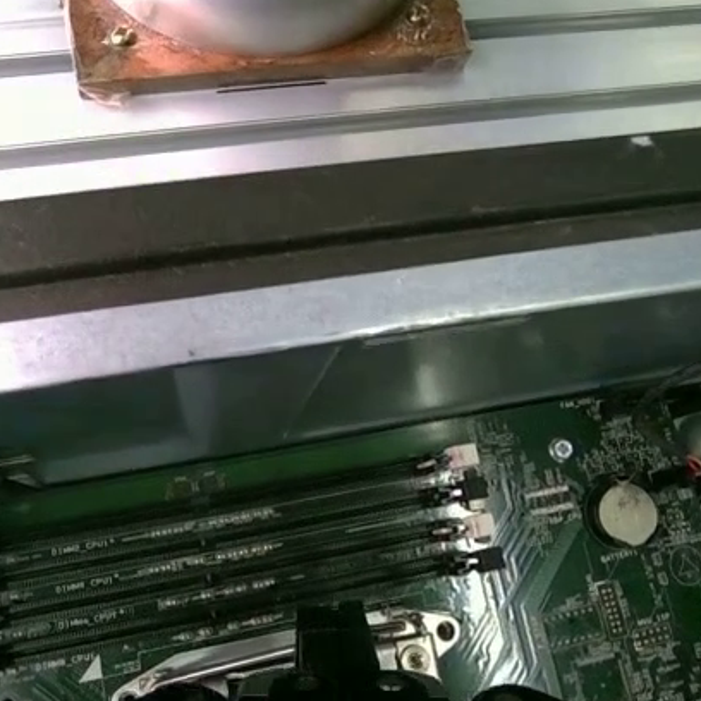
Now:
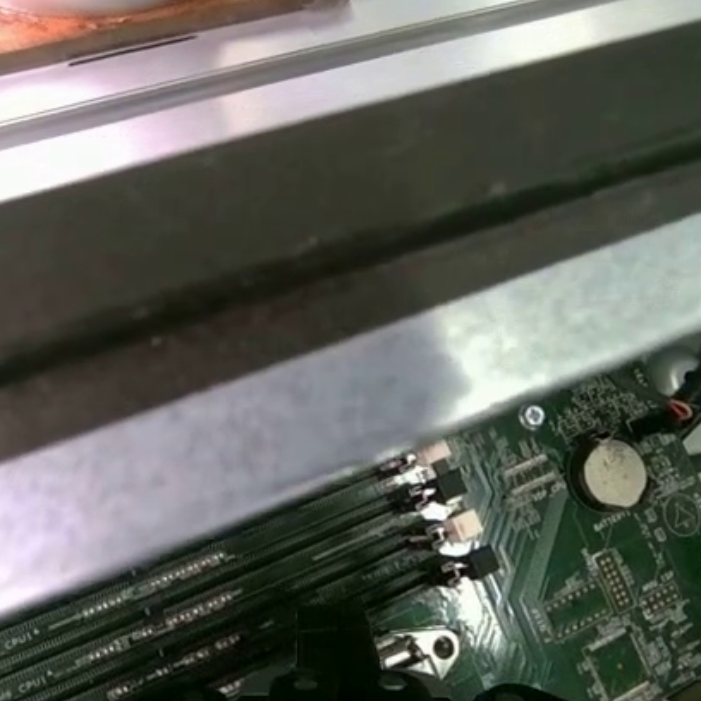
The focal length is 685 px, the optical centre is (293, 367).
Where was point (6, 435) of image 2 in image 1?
[210, 283]
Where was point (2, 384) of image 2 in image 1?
[213, 259]
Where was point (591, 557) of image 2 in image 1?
[594, 584]
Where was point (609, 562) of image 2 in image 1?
[609, 592]
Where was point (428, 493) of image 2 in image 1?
[455, 494]
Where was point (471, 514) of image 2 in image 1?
[488, 517]
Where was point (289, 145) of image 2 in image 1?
[367, 172]
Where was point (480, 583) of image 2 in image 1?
[487, 582]
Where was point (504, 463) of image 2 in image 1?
[528, 485]
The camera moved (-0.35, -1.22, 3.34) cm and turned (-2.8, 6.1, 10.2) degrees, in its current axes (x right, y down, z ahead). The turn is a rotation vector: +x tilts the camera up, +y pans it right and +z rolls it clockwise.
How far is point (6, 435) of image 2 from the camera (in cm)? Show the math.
Match in image 1: (210, 283)
Lens distortion: small
Without the rotation = (210, 283) rotated by (2.8, -6.1, -10.2) degrees = (117, 270)
Parallax in y = 270 - 435 = -165 px
Pixels from centre = 270 - 367 = -97 px
Depth = (focal length * move down - pixels from centre * move ahead) / parallax = (685 * (-1.22) - (-97) * 3.34) / (-165) = (-835.7 - (-323.98)) / (-165) = -511.72 / (-165) = 3.1 cm
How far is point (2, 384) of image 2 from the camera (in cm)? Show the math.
Match in image 1: (213, 259)
Lens distortion: small
Without the rotation = (213, 259) rotated by (2.8, -6.1, -10.2) degrees = (116, 245)
Parallax in y = 245 - 384 = -139 px
Pixels from centre = 245 - 367 = -122 px
Depth = (focal length * move down - pixels from centre * move ahead) / parallax = (685 * (-1.22) - (-122) * 3.34) / (-139) = (-835.7 - (-407.48)) / (-139) = -428.22 / (-139) = 3.1 cm
